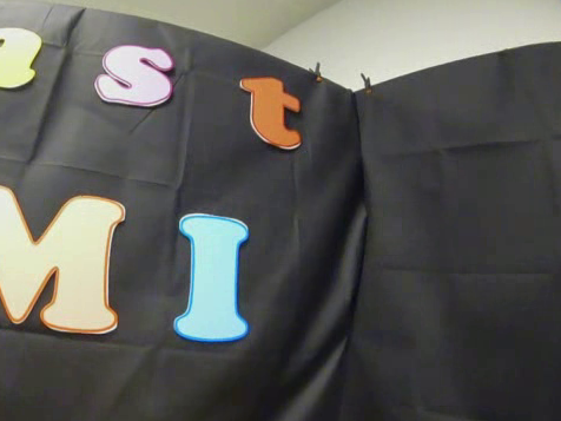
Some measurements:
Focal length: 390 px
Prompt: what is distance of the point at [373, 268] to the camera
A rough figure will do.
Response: That's 110 cm.

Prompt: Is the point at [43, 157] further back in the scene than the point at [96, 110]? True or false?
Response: False.

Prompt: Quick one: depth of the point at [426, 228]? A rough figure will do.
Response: Roughly 104 cm from the viewpoint.

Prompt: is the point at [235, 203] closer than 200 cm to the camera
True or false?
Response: True.

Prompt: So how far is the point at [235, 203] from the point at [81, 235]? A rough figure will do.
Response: They're about 37 cm apart.

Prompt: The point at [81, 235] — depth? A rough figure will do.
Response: 66 cm, roughly.

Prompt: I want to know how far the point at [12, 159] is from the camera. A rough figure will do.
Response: 61 cm from the camera.

